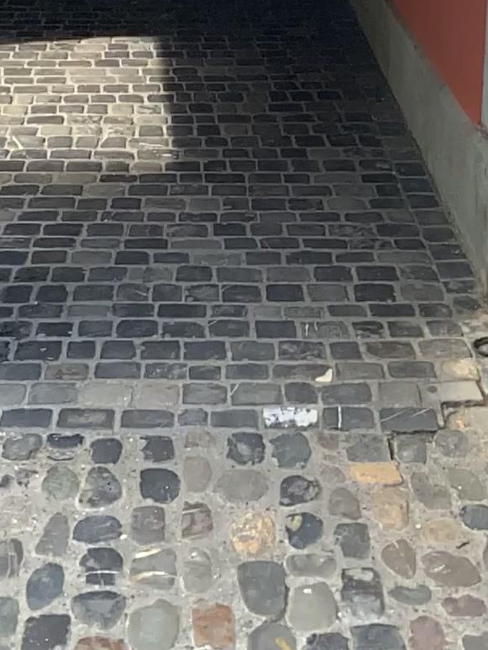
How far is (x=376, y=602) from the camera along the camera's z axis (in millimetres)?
2289

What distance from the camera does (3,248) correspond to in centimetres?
340

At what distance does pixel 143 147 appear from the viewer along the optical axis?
402 centimetres

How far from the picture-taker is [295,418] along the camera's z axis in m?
2.77

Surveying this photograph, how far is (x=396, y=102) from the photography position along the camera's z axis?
4.36 metres

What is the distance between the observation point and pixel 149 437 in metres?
2.71

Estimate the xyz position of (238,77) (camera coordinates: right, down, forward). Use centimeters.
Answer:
(-2, -86, 461)

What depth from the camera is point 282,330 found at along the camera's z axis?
308 cm

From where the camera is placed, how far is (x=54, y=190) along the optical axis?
3.73m

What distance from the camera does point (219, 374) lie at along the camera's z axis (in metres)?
2.92
